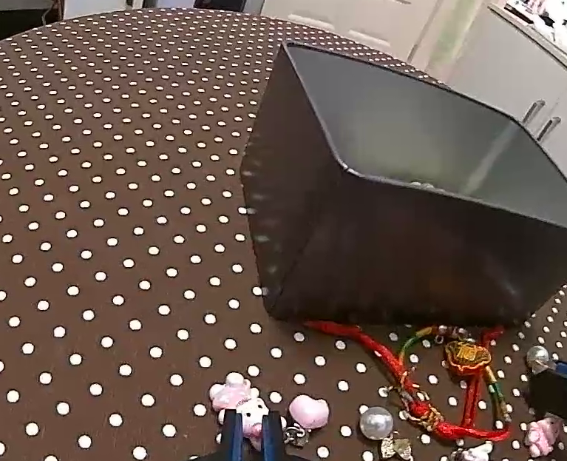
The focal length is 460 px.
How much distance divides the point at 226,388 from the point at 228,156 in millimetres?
128

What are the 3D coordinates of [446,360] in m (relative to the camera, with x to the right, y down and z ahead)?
(0.070, 0.052, 0.178)

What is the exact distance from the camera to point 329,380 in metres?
0.15

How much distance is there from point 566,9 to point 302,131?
18.547 feet

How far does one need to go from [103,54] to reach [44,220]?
165 mm

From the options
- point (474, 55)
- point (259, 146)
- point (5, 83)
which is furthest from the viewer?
point (474, 55)

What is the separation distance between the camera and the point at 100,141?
0.21 m

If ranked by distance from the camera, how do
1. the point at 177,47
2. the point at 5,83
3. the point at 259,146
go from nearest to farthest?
the point at 259,146
the point at 5,83
the point at 177,47

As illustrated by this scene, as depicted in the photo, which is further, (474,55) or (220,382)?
(474,55)

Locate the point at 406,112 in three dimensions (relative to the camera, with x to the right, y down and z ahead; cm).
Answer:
(6.2, -6.1, 22.0)

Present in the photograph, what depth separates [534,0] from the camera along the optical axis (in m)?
4.52

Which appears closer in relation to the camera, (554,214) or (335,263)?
(335,263)

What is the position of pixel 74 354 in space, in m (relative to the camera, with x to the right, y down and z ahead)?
(-0.066, 0.037, 0.128)

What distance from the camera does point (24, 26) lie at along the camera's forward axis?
1.73m

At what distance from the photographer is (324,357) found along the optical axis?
0.524 feet

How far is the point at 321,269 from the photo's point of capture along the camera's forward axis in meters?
0.15

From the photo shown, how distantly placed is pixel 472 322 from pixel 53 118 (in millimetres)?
230

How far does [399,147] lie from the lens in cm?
23.6

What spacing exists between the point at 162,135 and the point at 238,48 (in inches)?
5.84

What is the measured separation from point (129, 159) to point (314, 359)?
12.4 centimetres

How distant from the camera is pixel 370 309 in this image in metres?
0.17

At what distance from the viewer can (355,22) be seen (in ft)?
6.95

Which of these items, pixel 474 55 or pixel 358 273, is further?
pixel 474 55
